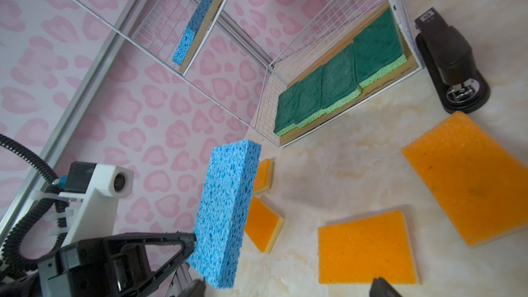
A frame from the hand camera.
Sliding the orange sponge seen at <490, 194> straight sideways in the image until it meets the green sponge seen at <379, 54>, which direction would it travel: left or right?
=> left
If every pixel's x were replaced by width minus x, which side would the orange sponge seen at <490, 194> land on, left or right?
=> left
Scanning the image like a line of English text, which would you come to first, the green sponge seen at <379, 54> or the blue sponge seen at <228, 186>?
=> the blue sponge
